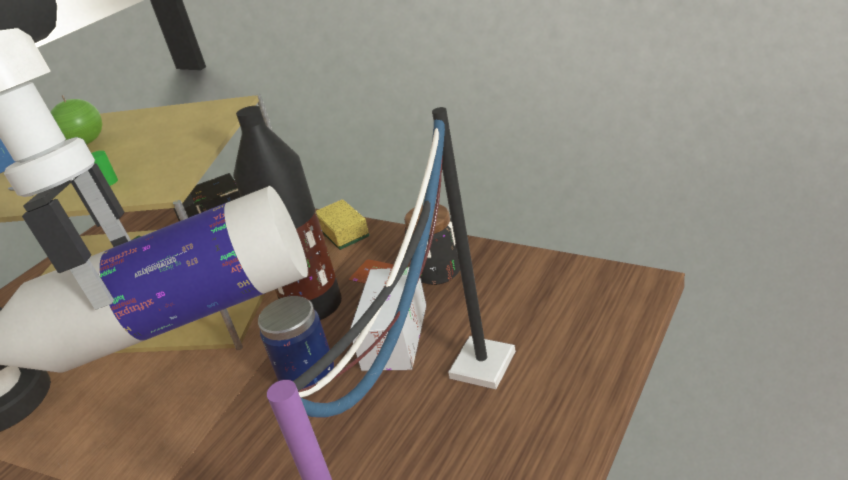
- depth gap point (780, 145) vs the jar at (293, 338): 1.529 m.
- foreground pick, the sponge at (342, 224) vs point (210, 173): The sponge at (342, 224).
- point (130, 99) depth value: 3.916 m.
